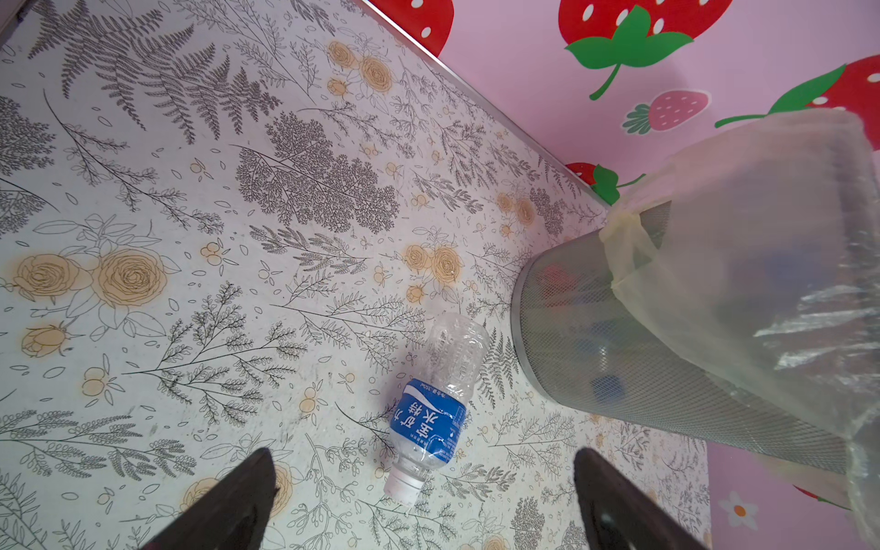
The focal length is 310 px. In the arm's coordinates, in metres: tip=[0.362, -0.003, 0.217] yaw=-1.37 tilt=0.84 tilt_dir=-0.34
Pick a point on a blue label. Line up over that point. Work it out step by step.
Blue label: at (431, 414)
Going straight down, the gripper lands at: (304, 401)
Gap right in the image ≈ 0.082 m
Gap up in the image ≈ -0.008 m
Image right, in the arm's axes = (cos(yaw), sin(yaw)) = (cos(-1.37), sin(-1.37)) = (0.199, -0.980)
Image up, in the arm's axes = (-sin(yaw), cos(yaw)) = (0.980, 0.199)
Move = gap right * image right + gap up * image up = 0.082 * (0.199, -0.980) + (-0.008) * (0.980, 0.199) = (0.008, -0.082) m
Goal = tip + move = (0.362, -0.003) + (0.008, -0.082) = (0.370, -0.085) m
Length of the move = sqrt(0.008^2 + (-0.082)^2) = 0.082 m
Lined up to begin with (within 0.02 m)? 0.082 >= 0.02, so no
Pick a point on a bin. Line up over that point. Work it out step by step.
Bin: at (619, 343)
Going straight down, the gripper lands at: (304, 401)
Gap right in the image ≈ 0.252 m
Gap up in the image ≈ 0.047 m
Image right, in the arm's axes = (cos(yaw), sin(yaw)) = (cos(-1.37), sin(-1.37)) = (0.199, -0.980)
Image up, in the arm's axes = (-sin(yaw), cos(yaw)) = (0.980, 0.199)
Move = gap right * image right + gap up * image up = 0.252 * (0.199, -0.980) + 0.047 * (0.980, 0.199) = (0.096, -0.238) m
Goal = tip + move = (0.362, -0.003) + (0.096, -0.238) = (0.458, -0.241) m
Length of the move = sqrt(0.096^2 + (-0.238)^2) = 0.257 m
Lined up to begin with (within 0.02 m)? 0.257 >= 0.02, so no
